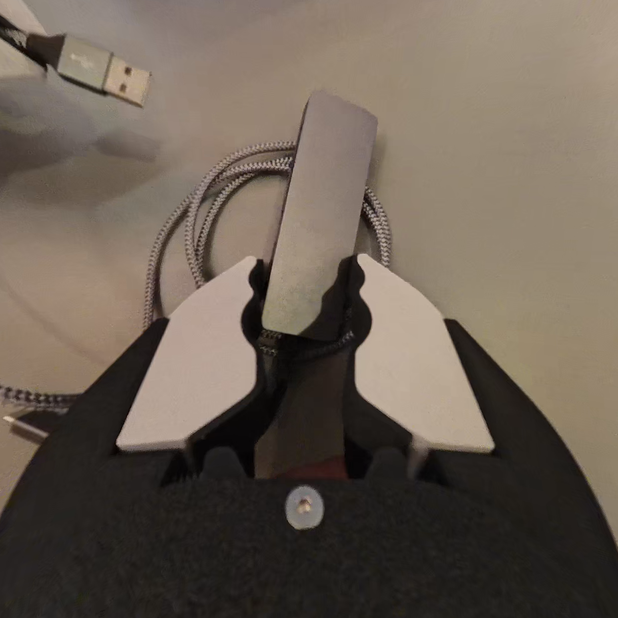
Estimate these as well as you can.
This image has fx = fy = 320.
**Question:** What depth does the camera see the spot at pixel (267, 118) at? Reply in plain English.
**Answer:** The spot at pixel (267, 118) sits 153 millimeters from the camera.

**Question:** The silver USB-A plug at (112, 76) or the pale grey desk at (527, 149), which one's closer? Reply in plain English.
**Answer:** Comparing the pale grey desk at (527, 149) with the silver USB-A plug at (112, 76), the nearer to the camera is the silver USB-A plug.

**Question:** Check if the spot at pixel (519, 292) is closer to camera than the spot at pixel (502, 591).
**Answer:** no

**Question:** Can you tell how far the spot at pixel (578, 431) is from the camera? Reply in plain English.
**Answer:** The estimated depth of the spot at pixel (578, 431) from the camera is 135 millimeters.

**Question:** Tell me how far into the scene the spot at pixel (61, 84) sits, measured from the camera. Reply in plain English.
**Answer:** Relative to the camera, the spot at pixel (61, 84) sits at a depth of 160 millimeters.

